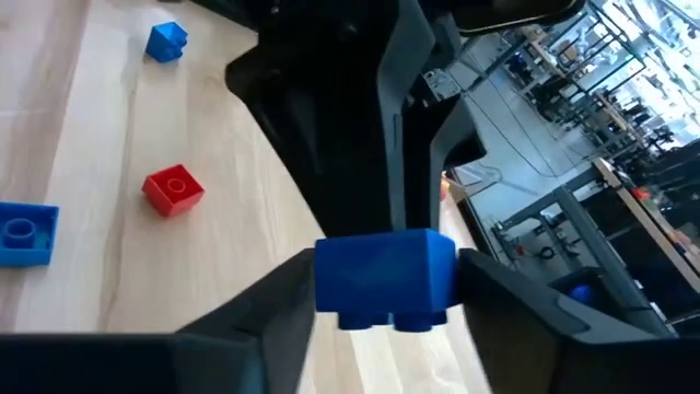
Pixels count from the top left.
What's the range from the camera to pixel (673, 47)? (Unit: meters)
4.152
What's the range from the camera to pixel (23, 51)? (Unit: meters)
0.291
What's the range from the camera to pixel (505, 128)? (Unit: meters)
4.095
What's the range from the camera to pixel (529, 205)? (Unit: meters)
3.002
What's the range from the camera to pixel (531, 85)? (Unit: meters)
4.836
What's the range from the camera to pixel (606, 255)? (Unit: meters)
2.383
